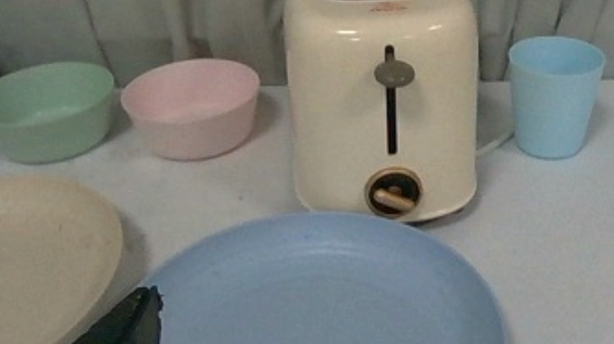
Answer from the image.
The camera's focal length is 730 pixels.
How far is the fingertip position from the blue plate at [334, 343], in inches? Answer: I estimate 13.7 in.
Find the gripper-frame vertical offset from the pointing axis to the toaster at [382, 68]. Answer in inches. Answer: You'd move 4.9 in down.
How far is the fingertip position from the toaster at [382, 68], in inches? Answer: I estimate 14.0 in.
